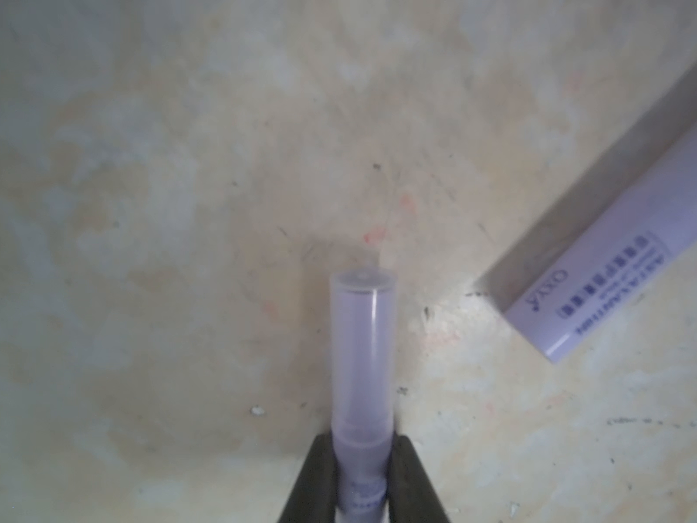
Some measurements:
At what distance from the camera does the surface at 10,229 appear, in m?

0.068m

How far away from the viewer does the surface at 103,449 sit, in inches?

3.4in

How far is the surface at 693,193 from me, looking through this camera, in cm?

6.2cm

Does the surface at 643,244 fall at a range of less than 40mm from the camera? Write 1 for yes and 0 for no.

0

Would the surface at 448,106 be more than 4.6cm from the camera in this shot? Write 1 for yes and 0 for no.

1

